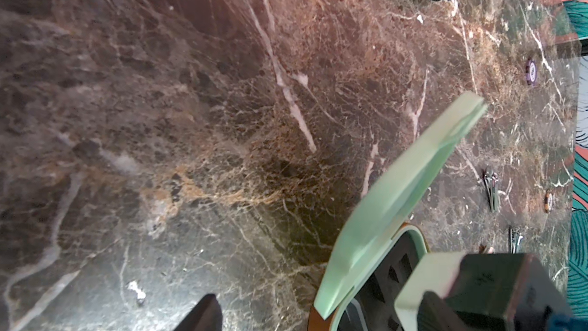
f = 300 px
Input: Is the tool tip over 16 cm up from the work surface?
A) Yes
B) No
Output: B) No
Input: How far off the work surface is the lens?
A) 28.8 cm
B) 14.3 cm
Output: B) 14.3 cm
